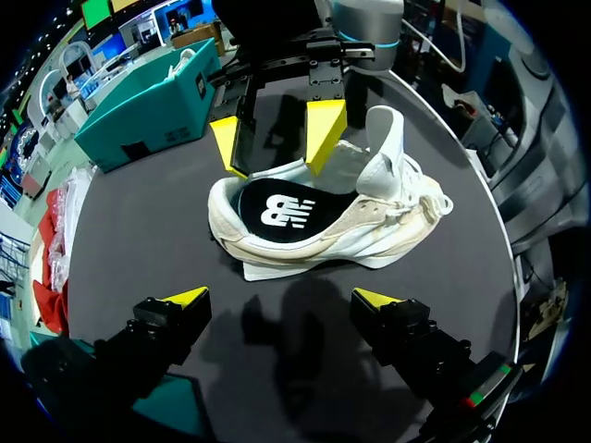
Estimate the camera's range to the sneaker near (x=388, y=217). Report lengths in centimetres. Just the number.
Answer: 15.8
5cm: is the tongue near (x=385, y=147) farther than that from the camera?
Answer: Yes.
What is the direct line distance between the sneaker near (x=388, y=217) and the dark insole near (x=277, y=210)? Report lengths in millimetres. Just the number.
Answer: 99
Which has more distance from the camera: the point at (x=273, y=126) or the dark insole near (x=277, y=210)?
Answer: point at (x=273, y=126)
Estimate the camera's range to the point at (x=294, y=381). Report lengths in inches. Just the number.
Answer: 6.6
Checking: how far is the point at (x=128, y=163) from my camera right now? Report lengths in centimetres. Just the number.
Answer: 30.6
